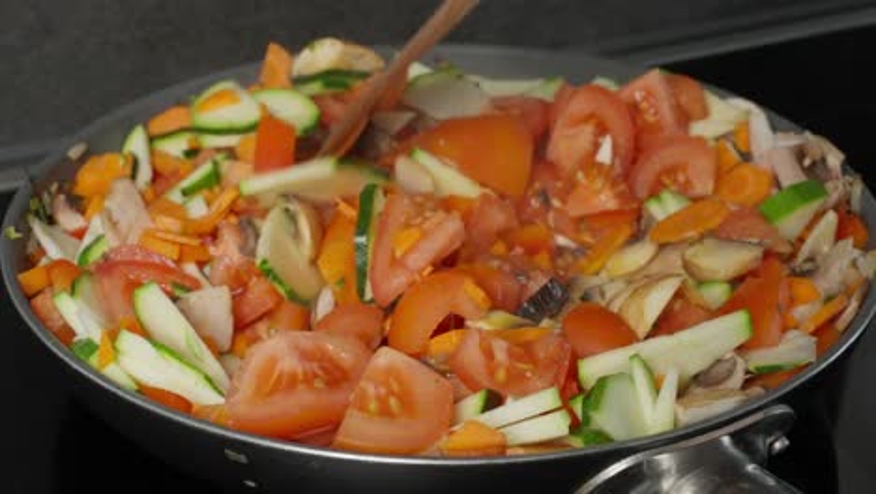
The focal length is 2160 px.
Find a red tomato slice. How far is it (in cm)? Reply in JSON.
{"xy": [294, 384], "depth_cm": 69.0}
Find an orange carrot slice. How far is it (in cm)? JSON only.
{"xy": [691, 221], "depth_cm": 77.5}
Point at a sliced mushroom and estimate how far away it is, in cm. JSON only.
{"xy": [721, 259], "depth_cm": 74.8}
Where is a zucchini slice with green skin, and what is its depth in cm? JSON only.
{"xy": [672, 350], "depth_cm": 71.2}
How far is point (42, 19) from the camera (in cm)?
88.9
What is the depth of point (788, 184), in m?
0.80
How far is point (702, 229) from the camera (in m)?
0.77
